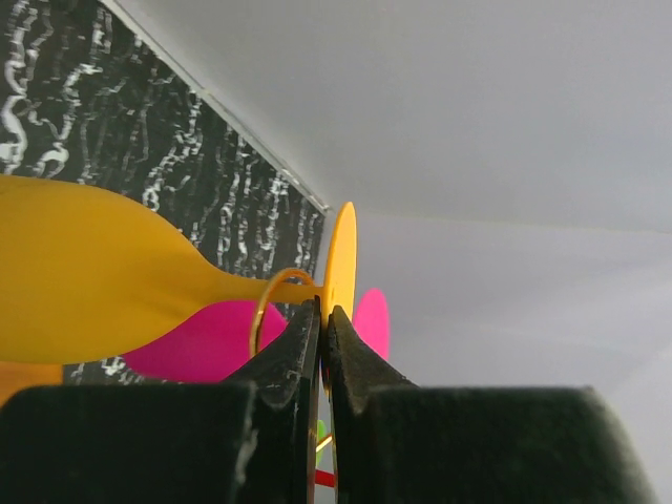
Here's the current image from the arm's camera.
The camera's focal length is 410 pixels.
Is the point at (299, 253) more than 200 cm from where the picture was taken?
no
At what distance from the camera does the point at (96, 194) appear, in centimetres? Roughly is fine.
Roughly 17 cm from the viewpoint.
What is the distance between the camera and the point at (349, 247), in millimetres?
It's roughly 173 mm from the lens.
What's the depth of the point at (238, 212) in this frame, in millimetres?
Around 695 mm.
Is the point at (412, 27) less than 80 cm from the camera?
yes
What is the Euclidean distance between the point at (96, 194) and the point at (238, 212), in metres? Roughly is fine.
Looks like 0.53 m.
